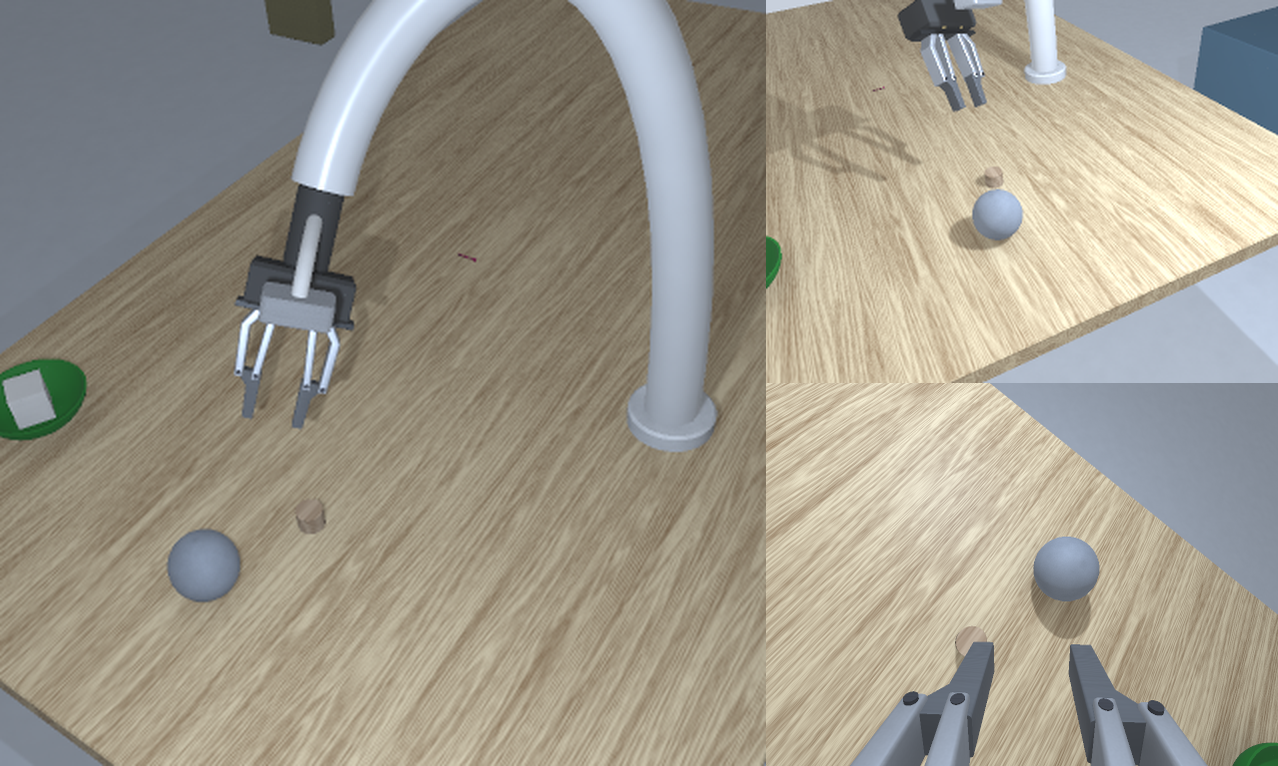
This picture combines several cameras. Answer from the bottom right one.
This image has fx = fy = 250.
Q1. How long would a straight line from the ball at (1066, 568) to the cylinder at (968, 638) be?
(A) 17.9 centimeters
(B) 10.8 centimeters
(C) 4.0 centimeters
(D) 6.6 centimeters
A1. B

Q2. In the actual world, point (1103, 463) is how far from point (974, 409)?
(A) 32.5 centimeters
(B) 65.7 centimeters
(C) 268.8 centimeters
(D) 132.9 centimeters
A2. D

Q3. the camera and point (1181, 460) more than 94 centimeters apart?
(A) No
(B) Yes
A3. B

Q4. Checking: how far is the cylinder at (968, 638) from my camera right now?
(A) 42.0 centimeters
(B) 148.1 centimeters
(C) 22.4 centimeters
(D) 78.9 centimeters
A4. C

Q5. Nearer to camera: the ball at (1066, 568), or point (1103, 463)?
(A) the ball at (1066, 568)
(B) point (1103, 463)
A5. A

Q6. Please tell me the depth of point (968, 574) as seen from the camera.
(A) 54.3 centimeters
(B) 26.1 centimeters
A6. B

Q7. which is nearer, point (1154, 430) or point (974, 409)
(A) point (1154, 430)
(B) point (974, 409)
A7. B

